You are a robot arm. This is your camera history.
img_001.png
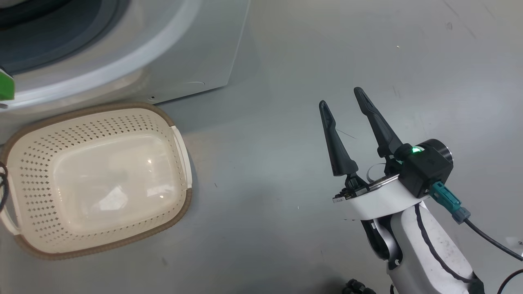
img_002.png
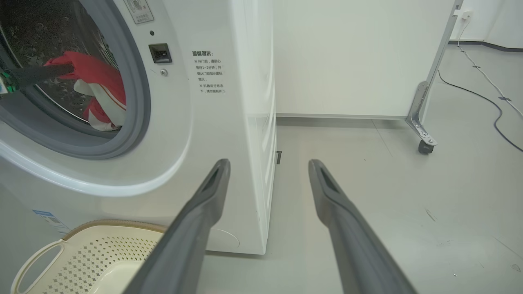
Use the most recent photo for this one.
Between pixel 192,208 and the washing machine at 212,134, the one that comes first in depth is pixel 192,208.
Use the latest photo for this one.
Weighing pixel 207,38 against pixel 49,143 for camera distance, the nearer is pixel 207,38.
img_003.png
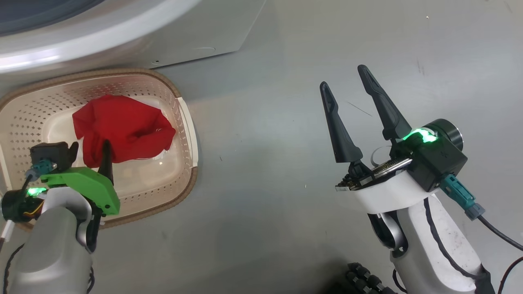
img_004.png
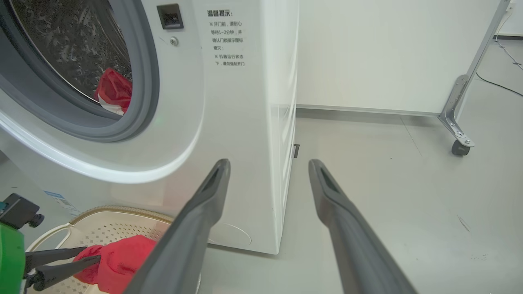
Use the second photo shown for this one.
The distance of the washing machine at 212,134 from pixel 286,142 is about 590 mm.
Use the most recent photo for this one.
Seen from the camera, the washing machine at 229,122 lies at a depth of 217 mm.
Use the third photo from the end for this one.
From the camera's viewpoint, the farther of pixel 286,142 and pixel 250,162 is pixel 286,142.
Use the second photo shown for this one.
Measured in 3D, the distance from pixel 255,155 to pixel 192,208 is 217 mm.
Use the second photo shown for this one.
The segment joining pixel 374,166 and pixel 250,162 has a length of 577 mm.
